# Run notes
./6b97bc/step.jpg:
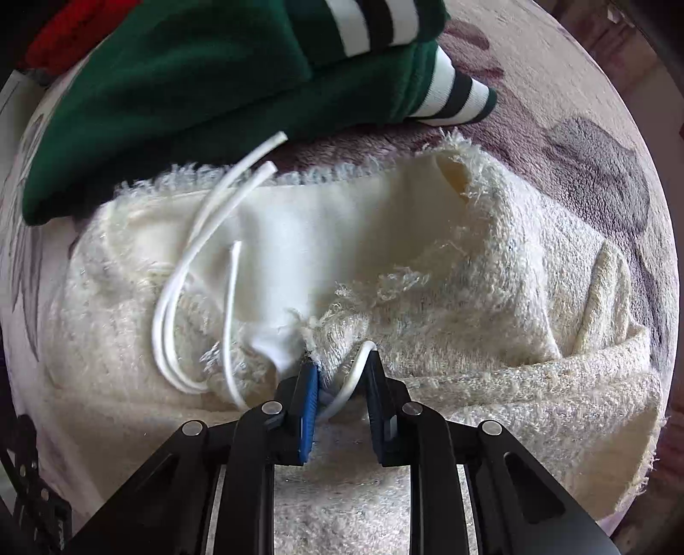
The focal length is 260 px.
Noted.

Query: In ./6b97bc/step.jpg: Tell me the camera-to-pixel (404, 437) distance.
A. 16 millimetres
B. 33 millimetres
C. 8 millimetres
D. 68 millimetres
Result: D.
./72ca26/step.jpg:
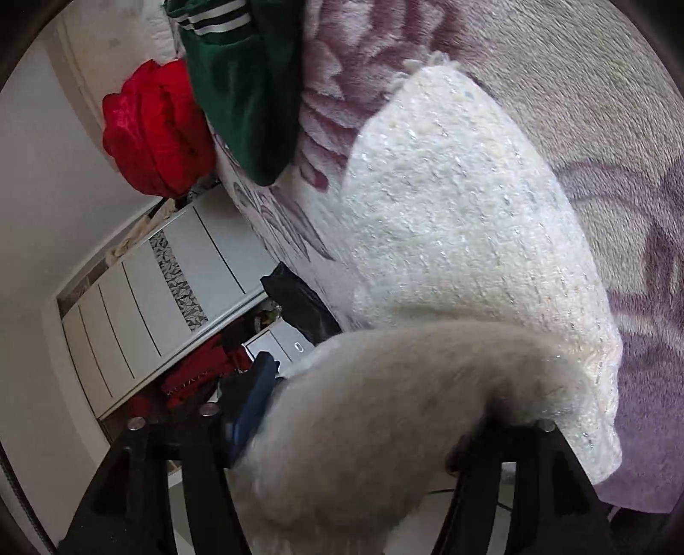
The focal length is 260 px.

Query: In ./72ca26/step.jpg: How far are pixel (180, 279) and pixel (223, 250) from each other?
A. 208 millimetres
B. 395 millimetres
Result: B.
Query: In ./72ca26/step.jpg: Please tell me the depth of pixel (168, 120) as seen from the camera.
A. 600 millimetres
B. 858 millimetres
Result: A.
